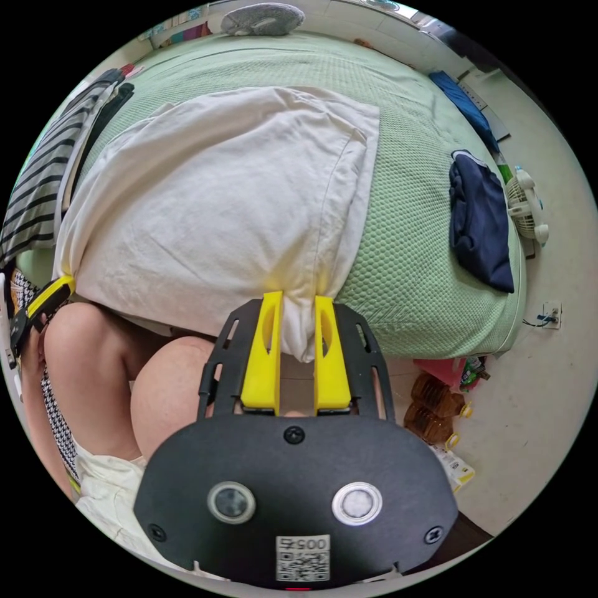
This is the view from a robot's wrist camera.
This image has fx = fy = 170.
pixel of the green bed: (x=411, y=250)
